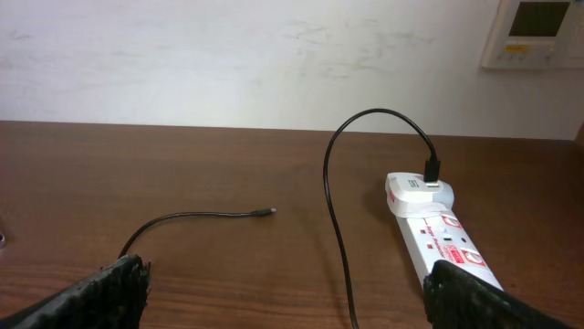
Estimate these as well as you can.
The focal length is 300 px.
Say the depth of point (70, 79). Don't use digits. fifty-nine centimetres
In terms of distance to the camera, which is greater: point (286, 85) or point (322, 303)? point (286, 85)
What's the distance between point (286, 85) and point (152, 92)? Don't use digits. twenty-seven centimetres
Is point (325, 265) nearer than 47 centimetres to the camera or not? yes
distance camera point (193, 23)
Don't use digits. fifty-four centimetres
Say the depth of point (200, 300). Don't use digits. twenty-seven centimetres
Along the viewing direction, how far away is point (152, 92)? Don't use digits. sixty centimetres
